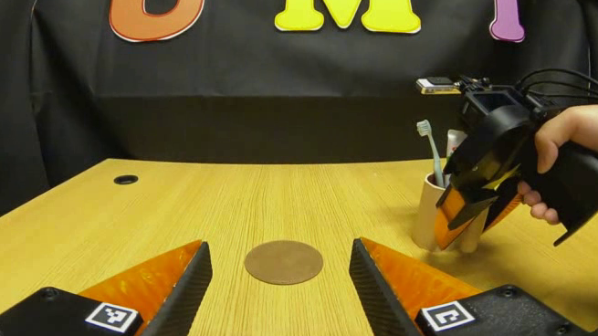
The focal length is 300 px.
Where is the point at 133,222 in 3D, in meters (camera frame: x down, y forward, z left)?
(0.097, 0.364, 0.232)

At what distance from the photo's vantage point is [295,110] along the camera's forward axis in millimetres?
612

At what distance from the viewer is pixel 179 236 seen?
34.9 cm

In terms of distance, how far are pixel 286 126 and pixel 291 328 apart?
0.487m

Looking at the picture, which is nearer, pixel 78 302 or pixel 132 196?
pixel 78 302

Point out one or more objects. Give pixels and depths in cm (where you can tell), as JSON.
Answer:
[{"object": "toothbrush", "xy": [431, 148]}, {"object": "cup", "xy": [424, 221], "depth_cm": 34.2}, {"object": "round brown coaster", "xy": [283, 261], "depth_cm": 31.3}]

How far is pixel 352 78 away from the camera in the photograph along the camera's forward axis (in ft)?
1.941

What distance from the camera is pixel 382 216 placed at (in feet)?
1.395

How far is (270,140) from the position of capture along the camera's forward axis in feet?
2.101

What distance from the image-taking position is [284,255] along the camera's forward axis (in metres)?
0.326

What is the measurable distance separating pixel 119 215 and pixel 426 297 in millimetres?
421

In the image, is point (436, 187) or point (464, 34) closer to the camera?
point (436, 187)

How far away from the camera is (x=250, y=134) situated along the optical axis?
2.067 ft

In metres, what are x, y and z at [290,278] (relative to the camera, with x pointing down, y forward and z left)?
(0.131, 0.286, 0.007)

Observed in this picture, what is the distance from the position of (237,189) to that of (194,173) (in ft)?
0.413

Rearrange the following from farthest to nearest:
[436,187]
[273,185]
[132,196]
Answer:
[273,185] → [132,196] → [436,187]

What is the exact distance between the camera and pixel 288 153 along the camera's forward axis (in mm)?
660

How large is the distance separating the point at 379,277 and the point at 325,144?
555 mm
